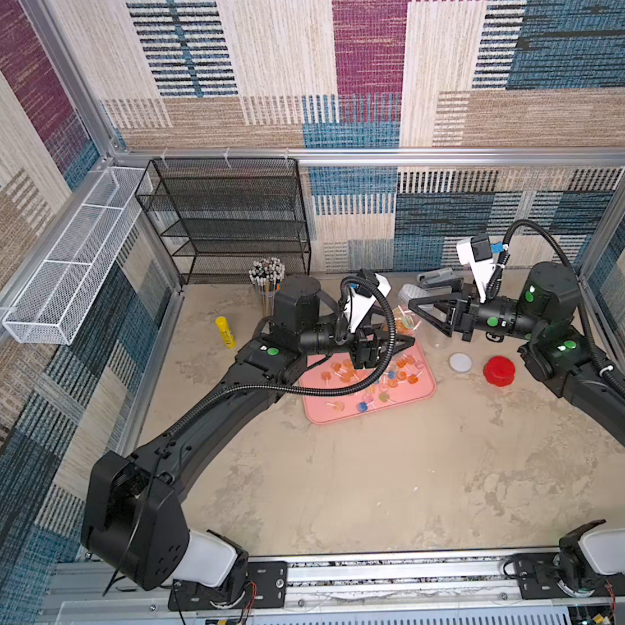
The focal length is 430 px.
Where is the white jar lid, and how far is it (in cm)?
(460, 362), 103.7 cm
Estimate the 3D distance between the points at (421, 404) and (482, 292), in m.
0.432
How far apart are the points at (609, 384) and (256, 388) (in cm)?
43.9
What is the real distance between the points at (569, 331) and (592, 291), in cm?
73.8
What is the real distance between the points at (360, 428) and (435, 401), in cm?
18.3
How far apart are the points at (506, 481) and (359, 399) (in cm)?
35.2
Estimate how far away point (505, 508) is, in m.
0.831
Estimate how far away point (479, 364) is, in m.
1.030
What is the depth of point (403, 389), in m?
0.985
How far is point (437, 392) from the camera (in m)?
0.990
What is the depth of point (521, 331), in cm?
62.1
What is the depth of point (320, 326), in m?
0.645
